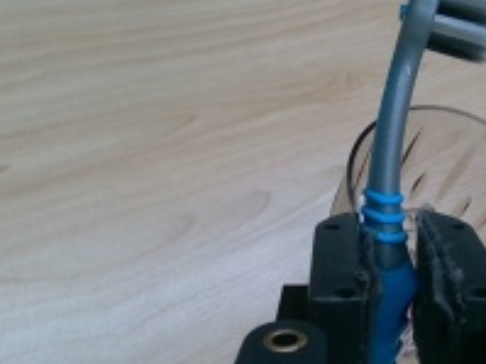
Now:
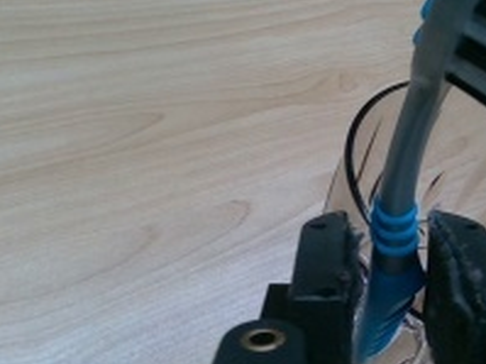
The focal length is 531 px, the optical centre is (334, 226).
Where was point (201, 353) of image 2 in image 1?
[232, 317]
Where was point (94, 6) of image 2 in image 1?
[132, 15]
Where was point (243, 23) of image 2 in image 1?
[262, 27]
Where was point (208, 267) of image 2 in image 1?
[237, 247]
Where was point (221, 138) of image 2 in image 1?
[244, 135]
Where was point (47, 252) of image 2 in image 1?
[108, 236]
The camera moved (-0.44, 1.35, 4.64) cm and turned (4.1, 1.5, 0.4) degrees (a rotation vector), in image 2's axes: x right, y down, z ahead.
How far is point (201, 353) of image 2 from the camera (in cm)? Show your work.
Match in image 1: (232, 317)
Lens distortion: small
Corrected for the turn = (232, 317) rotated by (-4.1, -1.5, -0.4) degrees = (217, 358)
Disparity in x = 217 - 201 = 16 px
Pixels from centre = 217 - 334 = -117 px
Depth = (focal length × move right - pixels from centre × move ahead) / disparity = (531 × (-0.44) - (-117) × 4.64) / 16 = (-233.64 - (-542.88)) / 16 = 309.24 / 16 = 19.3 cm
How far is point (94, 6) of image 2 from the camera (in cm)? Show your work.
Match in image 1: (132, 15)
Lens distortion: small
Corrected for the turn = (132, 15) rotated by (-4.1, -1.5, -0.4) degrees = (120, 57)
Disparity in y = 57 - 6 = 51 px
Pixels from centre = 57 - 226 = -169 px
Depth = (focal length × move down - pixels from centre × move ahead) / disparity = (531 × 1.35 - (-169) × 4.64) / 51 = (716.85 - (-784.16)) / 51 = 1501.01 / 51 = 29.4 cm
